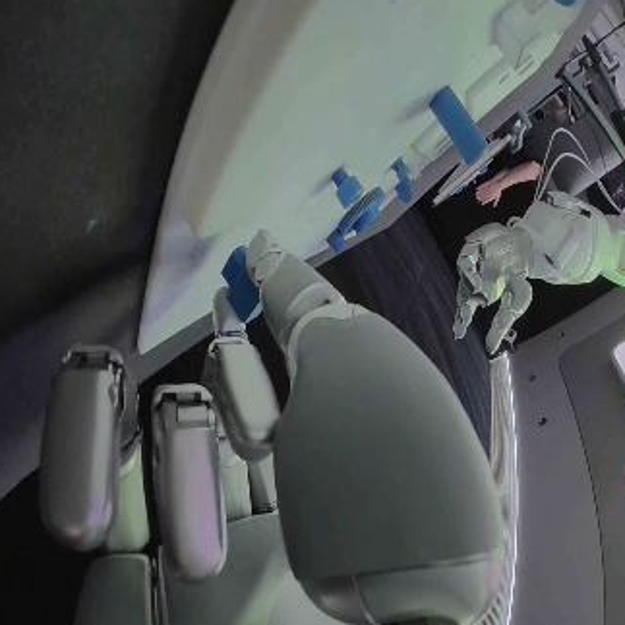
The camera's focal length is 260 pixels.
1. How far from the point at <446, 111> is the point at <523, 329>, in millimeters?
About 3143 mm apart.
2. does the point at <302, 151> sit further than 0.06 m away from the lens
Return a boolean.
true
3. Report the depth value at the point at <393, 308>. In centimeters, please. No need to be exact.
Around 137 cm.
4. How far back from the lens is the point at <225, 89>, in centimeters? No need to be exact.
Maybe 6 cm.
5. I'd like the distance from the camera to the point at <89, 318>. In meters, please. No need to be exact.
Somewhere near 0.09 m.
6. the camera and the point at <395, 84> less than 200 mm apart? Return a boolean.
true
